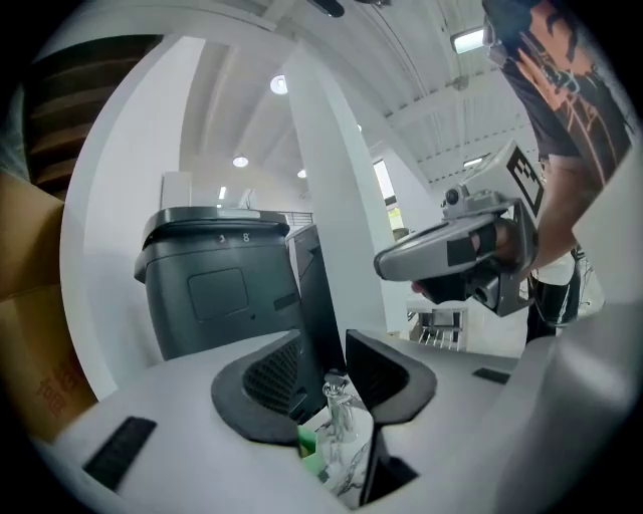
What depth does the camera see the spot at (x=338, y=253) at? (Unit: mm)

574 mm.

Of the two, the spot at (x=222, y=176) and the spot at (x=454, y=292), which is closest to the camera?

The spot at (x=454, y=292).

distance from camera to the spot at (x=404, y=145)? (Unit: mm)

2121 mm.

I need the actual distance from the spot at (x=338, y=253) to the spot at (x=387, y=245), not the on-screen one. (Unit: mm)

184 mm.

